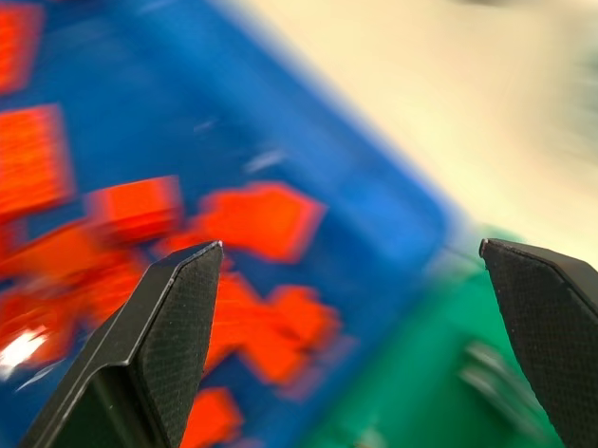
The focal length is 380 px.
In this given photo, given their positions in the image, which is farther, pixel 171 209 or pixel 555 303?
pixel 171 209

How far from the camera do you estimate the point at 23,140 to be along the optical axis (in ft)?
0.667

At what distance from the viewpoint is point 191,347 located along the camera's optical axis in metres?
0.077

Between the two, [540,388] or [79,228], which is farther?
[79,228]

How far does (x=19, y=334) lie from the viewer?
0.165 m

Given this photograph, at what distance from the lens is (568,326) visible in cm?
6.8

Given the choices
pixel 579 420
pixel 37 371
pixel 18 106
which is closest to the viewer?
pixel 579 420

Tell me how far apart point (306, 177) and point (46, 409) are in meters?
0.186

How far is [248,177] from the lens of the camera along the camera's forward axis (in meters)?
0.222

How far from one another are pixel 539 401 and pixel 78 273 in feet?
0.607

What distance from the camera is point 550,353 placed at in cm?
7.3

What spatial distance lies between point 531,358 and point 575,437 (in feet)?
0.051

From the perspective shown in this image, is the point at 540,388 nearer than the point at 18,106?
Yes

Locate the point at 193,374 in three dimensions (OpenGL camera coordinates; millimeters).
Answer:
(-22, -31, -77)

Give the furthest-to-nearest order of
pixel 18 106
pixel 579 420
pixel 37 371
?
pixel 18 106 → pixel 37 371 → pixel 579 420

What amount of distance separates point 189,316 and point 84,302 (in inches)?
5.03

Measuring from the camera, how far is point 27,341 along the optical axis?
0.165 metres

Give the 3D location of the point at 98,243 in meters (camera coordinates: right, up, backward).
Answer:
(-0.100, -0.010, -0.184)

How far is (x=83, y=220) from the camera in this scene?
0.193 metres

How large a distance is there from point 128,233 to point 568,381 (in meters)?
0.183

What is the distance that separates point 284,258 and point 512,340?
0.420ft

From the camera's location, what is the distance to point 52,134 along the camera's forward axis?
0.689ft

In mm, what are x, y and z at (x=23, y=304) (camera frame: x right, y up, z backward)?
(-127, -37, -169)
